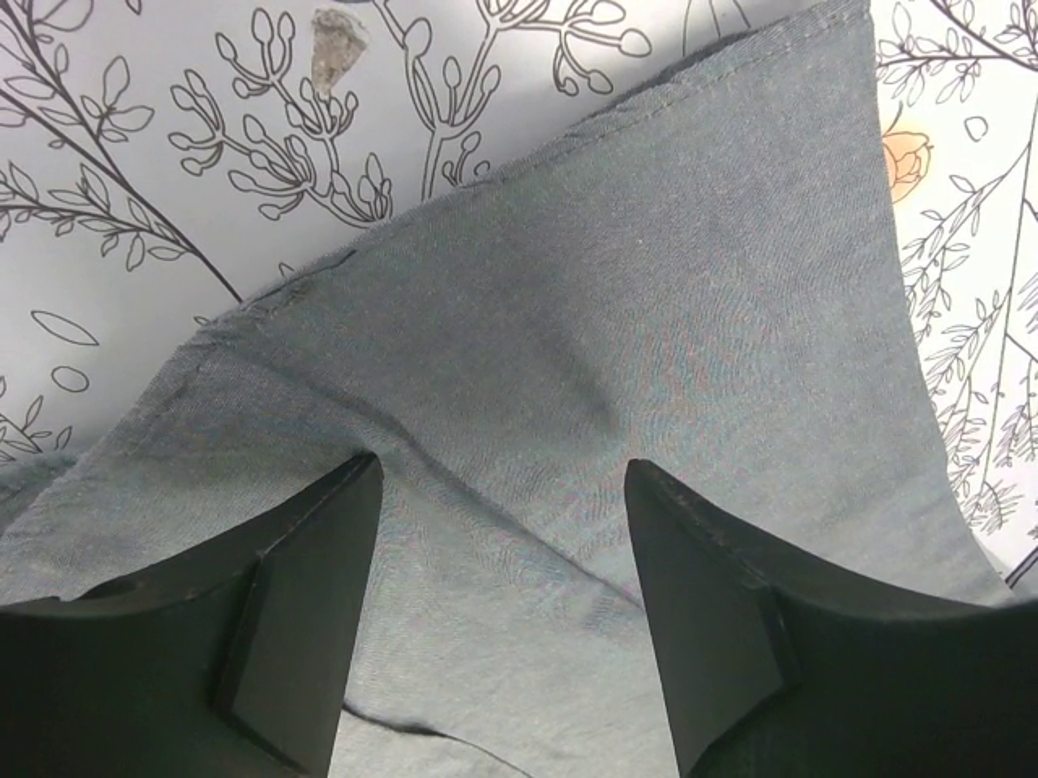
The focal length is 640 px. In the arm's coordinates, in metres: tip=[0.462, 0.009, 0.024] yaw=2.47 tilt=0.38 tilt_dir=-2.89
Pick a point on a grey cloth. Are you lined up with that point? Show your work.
Grey cloth: pixel (669, 290)
Where the gripper would land: (497, 464)
Offset right in the picture ≈ 0.037 m
Offset up in the picture ≈ 0.041 m
Picture right, in the arm's axes = (cos(yaw), sin(yaw)) = (cos(2.47), sin(2.47)) = (-0.783, 0.622)
Picture up, in the arm's axes = (-sin(yaw), cos(yaw)) = (-0.622, -0.783)
Move = offset right × picture right + offset up × picture up = 0.037 × (-0.783, 0.622) + 0.041 × (-0.622, -0.783) = (-0.054, -0.009) m
New position = tip + move = (0.462, 0.009) + (-0.054, -0.009) = (0.408, 0.000) m
Distance to move = √((-0.054)² + (-0.009)²) = 0.055 m
Lined up (within 0.02 m)? 0.055 ≥ 0.02, so no
